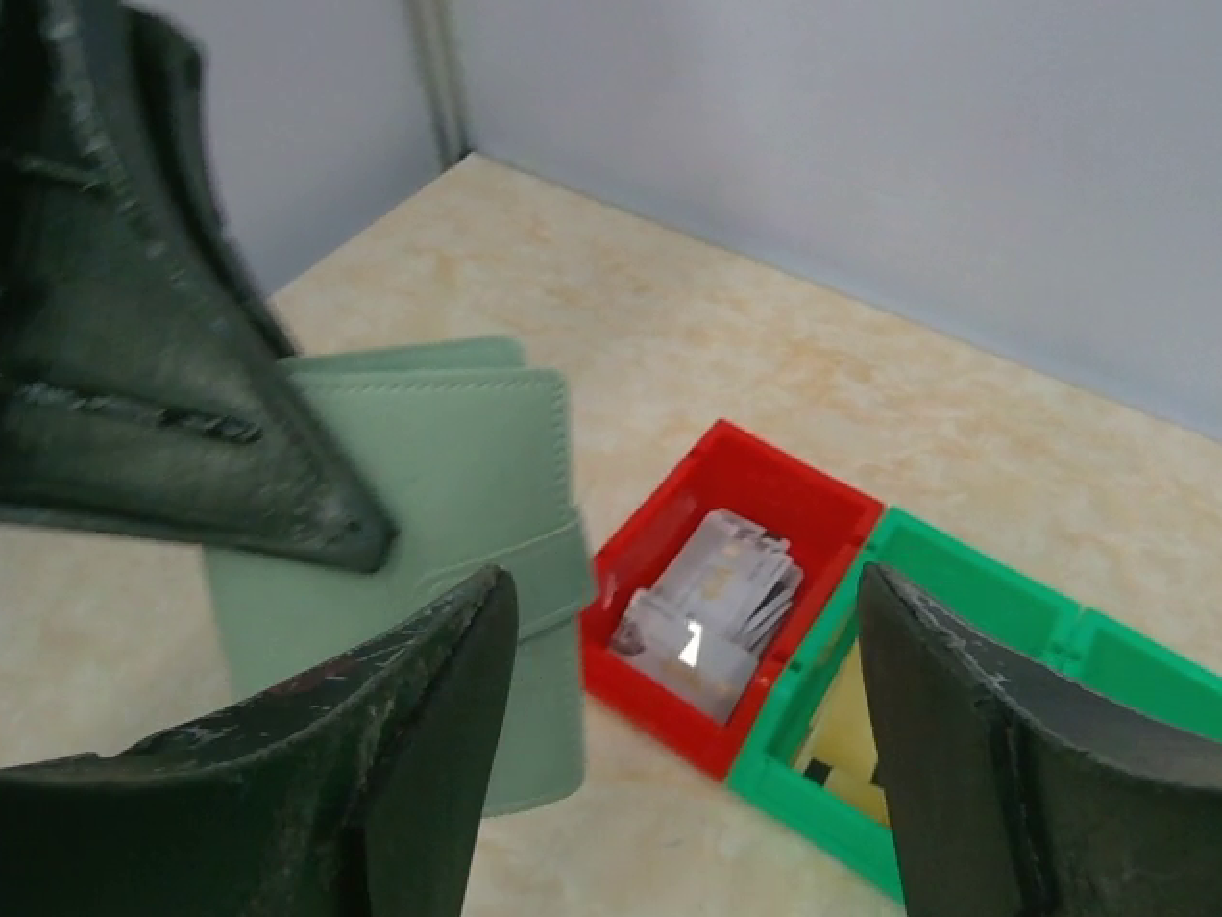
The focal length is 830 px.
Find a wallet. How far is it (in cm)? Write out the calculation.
Location: (446, 418)
Edges: (214, 605), (591, 565)
Size in pixels = sqrt((591 - 214)^2 + (605 - 565)^2) = 379 px
Real size ≈ 8.0 cm
Distance from the camera = focal length * real size / size in pixels = 830 * 8.0 / 379 = 17.5 cm
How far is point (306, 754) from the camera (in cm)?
7.0
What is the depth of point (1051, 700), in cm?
8.7
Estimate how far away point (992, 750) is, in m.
0.083
